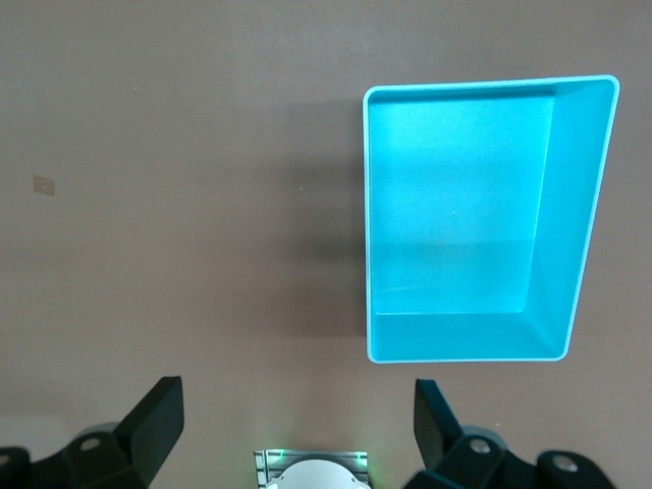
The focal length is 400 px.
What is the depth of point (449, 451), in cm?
10.5
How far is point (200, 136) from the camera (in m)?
0.501
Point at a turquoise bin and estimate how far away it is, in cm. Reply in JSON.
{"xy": [483, 172], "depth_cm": 50.0}
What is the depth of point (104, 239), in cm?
55.7
